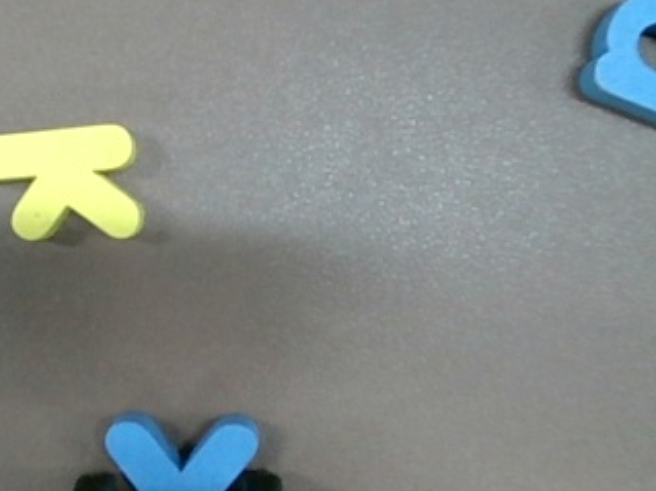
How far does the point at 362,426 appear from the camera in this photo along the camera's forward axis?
0.159 m

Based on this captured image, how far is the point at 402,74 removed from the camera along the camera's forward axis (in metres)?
0.160

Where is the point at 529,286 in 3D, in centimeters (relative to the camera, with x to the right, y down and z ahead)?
(3.9, 0.8, 16.4)

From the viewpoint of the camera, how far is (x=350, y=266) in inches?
6.25

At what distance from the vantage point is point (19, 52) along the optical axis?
14.9 centimetres

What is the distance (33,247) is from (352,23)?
0.077 meters

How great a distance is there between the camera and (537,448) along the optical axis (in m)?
0.164

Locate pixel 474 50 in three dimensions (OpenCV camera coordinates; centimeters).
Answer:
(2.9, -3.9, 16.2)

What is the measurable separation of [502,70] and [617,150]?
0.093 feet

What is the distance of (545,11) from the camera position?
164 millimetres

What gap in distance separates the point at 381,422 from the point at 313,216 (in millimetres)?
43

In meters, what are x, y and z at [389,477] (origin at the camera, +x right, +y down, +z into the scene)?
(0.012, 0.046, 0.160)

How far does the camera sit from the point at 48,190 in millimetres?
142

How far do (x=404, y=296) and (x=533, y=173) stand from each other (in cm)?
3.6

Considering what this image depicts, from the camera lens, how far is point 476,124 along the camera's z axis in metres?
0.162

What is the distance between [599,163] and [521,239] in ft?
0.072

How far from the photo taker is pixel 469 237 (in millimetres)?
162
